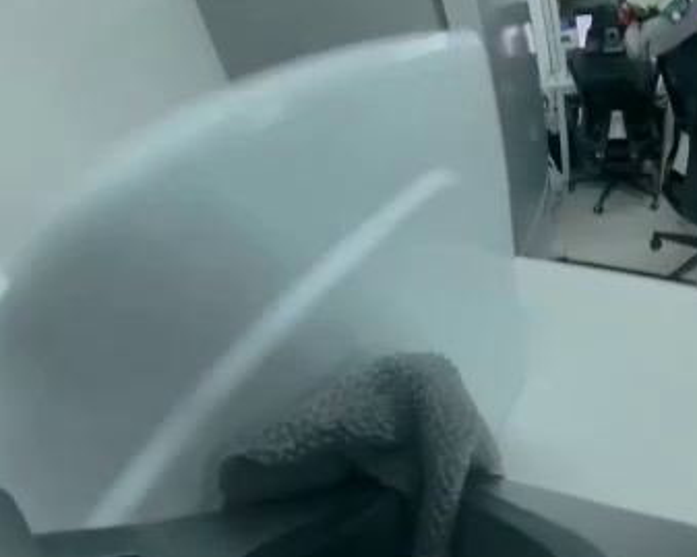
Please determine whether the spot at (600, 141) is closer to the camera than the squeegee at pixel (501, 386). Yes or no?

I can't spot any squeegee.

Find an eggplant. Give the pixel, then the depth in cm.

This photo doesn't show any eggplant.

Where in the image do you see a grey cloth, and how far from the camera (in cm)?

(389, 425), 9.1 centimetres

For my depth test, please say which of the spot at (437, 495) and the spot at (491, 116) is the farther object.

the spot at (491, 116)

